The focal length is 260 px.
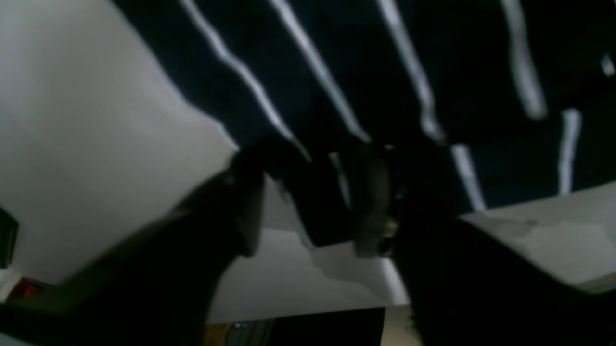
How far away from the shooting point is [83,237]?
0.285 m

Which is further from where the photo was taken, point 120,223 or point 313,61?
point 120,223

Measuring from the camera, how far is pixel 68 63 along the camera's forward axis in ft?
0.385

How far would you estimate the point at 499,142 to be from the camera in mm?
102

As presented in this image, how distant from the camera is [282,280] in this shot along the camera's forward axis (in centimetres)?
23.7

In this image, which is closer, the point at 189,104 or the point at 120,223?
the point at 189,104

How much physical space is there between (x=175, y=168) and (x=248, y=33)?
0.097 metres

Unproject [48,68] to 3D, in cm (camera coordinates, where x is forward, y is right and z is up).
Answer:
(12.3, -12.8, 5.2)

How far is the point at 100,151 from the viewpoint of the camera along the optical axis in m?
0.163

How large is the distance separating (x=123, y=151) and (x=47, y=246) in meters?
0.316

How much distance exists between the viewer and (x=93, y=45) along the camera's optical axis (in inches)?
4.20

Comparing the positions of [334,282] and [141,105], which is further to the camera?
[334,282]

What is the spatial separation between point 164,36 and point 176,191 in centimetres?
10.5

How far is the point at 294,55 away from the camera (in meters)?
0.091

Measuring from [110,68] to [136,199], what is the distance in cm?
11.6

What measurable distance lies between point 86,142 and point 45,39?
0.067 m

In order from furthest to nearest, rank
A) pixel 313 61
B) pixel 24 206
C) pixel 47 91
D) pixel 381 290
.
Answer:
pixel 24 206 > pixel 381 290 > pixel 47 91 > pixel 313 61

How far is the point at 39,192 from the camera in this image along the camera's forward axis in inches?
9.28

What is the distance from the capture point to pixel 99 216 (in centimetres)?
23.8

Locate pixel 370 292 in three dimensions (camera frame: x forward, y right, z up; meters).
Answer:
(0.204, 0.045, -0.092)

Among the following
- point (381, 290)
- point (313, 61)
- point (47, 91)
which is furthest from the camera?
point (381, 290)

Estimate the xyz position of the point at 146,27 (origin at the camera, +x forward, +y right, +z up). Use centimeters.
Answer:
(9.6, -6.2, 5.5)

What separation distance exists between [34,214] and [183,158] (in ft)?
0.874
